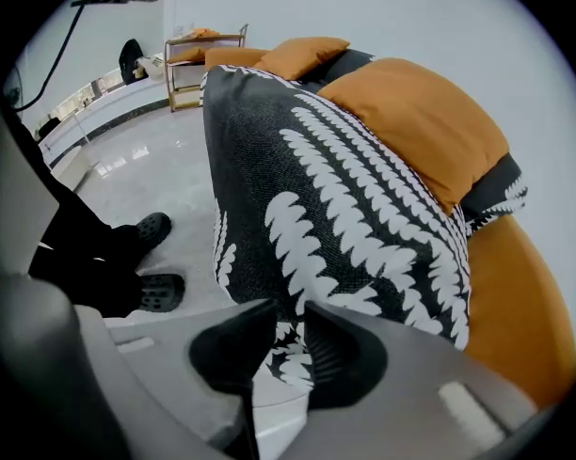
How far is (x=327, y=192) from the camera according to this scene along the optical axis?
148 millimetres

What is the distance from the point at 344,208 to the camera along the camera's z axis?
14.2 centimetres

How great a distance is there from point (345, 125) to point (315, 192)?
0.228m

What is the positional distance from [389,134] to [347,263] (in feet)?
1.128

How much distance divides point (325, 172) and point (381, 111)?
0.983 feet

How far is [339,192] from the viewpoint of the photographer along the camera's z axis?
15.1cm

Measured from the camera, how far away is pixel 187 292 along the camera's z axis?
1.271 feet

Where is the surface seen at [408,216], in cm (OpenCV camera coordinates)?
(15.8, -1.8, 15.3)

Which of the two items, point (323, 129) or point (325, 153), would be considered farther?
point (323, 129)

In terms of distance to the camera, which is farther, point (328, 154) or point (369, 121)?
point (369, 121)

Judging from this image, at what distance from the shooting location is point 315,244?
12.3cm

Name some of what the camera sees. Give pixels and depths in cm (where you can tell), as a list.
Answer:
- blanket [338, 178]: 16.3 cm
- low shelf [184, 88]

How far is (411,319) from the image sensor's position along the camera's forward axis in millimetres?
91

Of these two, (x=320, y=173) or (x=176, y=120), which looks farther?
(x=176, y=120)

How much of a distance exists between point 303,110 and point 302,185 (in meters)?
0.226

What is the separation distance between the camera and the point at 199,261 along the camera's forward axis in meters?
0.442

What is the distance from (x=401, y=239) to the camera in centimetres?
13.1

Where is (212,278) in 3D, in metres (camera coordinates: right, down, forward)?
(-0.252, 0.162, 0.428)
